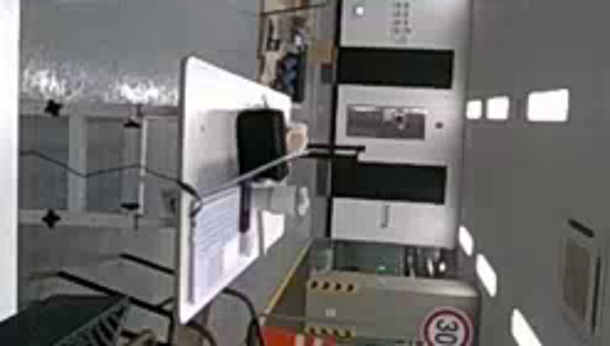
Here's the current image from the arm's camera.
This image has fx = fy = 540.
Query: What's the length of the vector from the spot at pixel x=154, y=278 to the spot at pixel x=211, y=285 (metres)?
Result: 1.40 m
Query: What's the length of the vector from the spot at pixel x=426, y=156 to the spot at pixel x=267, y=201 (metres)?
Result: 7.02 m
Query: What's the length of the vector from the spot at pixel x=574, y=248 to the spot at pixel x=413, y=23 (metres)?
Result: 4.91 m
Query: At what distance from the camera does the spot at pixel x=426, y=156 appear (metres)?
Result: 8.40 m
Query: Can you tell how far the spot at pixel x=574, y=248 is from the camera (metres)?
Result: 4.20 m
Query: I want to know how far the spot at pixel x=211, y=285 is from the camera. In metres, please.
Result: 1.39 m
